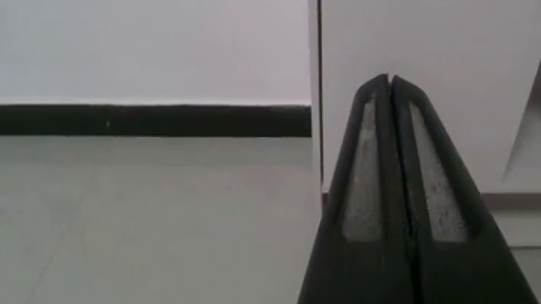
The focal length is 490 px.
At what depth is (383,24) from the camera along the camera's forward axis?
0.51 metres

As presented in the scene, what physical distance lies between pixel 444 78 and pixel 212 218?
1.643 feet

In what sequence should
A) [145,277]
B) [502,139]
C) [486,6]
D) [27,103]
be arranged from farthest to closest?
1. [27,103]
2. [145,277]
3. [502,139]
4. [486,6]

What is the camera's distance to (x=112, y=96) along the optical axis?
3.239ft

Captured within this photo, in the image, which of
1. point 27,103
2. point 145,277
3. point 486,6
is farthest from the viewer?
point 27,103

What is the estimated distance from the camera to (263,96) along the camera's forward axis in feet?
3.11

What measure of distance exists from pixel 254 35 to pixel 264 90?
11.8 cm

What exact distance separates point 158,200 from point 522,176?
625 millimetres

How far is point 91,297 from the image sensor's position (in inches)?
32.85

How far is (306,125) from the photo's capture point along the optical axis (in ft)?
3.17

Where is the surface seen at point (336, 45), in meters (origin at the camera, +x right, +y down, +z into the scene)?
(0.072, -0.117, 0.527)

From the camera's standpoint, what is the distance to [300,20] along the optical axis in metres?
0.81

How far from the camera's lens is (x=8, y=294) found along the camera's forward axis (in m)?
0.86

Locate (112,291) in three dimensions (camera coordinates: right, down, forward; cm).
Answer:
(-24.1, 21.5, 83.4)

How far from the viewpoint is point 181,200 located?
926 millimetres

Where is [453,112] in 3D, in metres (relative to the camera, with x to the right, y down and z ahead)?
(0.228, -0.049, 0.583)

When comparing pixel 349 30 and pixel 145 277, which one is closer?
pixel 349 30

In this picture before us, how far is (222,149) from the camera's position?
99.0 centimetres

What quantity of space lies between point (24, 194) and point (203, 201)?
1.080 feet

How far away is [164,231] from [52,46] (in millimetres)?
385

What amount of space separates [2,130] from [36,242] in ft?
0.93

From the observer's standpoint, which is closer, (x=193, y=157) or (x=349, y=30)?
(x=349, y=30)
